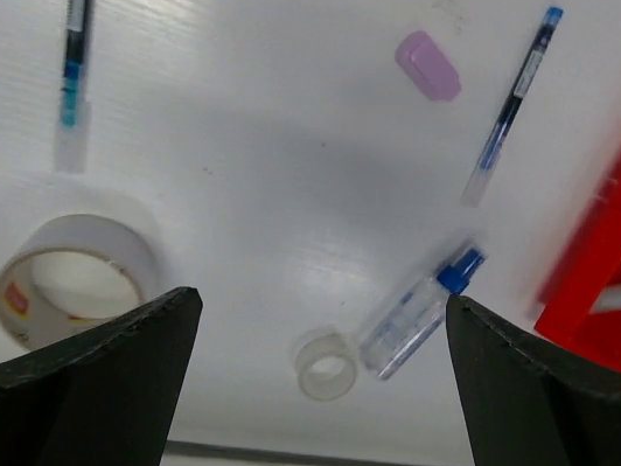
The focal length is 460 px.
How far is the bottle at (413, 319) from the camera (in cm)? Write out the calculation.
Real span: about 13.1 cm
Edge pixels: (368, 368), (479, 249)
Span in the image = sqrt((479 - 368)^2 + (368 - 249)^2) = 163 px
Distance from the camera = focal length * real span / span in the image = 460 * 13.1 / 163 = 37.0 cm
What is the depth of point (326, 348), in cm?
36.3
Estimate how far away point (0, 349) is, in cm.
32.0
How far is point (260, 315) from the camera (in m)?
0.35
